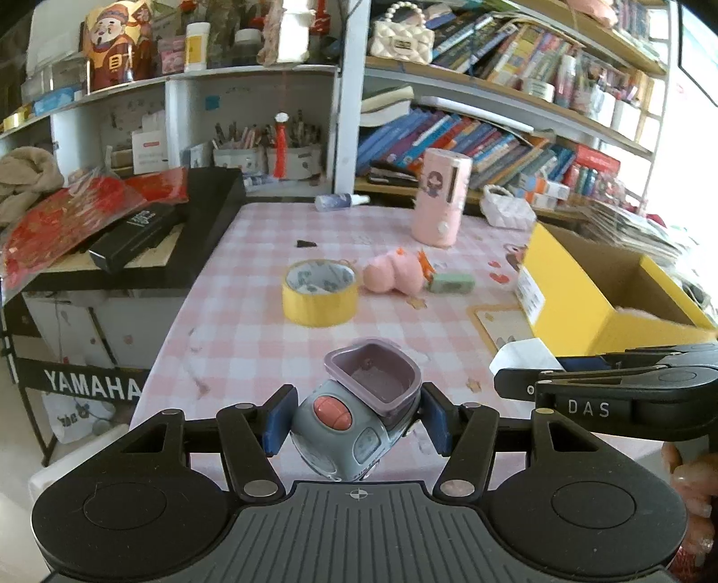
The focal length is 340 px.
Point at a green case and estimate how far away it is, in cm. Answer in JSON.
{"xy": [451, 284], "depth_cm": 45.0}
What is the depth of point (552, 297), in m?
0.363
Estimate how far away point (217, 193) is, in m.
0.573
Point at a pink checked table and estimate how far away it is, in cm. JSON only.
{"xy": [251, 341], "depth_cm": 34.3}
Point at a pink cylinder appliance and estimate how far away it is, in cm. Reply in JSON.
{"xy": [441, 197], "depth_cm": 52.7}
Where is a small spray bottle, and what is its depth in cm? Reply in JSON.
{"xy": [341, 202], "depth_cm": 66.5}
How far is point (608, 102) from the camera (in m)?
0.572
